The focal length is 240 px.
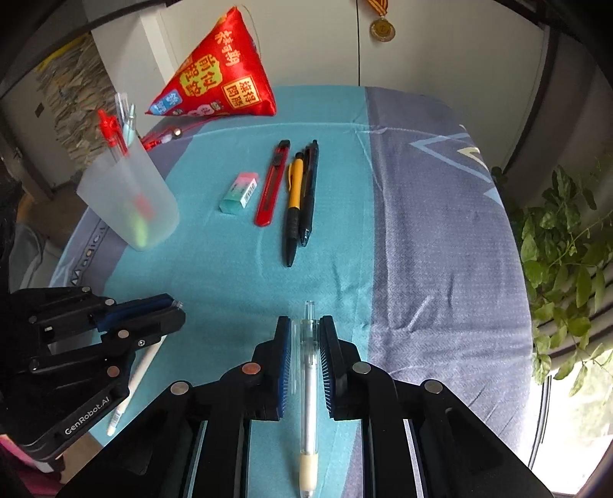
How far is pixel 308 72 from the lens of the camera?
47.0cm

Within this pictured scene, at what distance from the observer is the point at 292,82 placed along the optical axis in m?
0.504

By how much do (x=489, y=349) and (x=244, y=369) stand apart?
6.38 inches

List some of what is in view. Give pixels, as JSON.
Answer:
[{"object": "clear pen", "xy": [308, 383]}]

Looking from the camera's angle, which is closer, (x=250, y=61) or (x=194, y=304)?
(x=194, y=304)

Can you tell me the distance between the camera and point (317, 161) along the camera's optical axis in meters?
0.224

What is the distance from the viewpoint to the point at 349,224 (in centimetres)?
18.6

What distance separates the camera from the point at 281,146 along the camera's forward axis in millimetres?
238

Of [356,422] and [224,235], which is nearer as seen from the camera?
[356,422]

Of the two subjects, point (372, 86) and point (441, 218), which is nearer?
point (441, 218)

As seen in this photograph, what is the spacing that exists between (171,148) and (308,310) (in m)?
0.327

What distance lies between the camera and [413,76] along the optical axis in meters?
0.414

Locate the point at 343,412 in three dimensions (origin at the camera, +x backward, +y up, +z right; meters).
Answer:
(-0.066, -0.050, 0.013)

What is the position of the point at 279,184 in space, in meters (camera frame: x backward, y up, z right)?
(-0.212, 0.072, -0.023)

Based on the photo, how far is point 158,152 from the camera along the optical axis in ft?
0.967

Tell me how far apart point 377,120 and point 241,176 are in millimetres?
196

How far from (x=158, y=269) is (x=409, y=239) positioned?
21.8 cm

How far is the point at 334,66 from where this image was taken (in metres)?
0.443
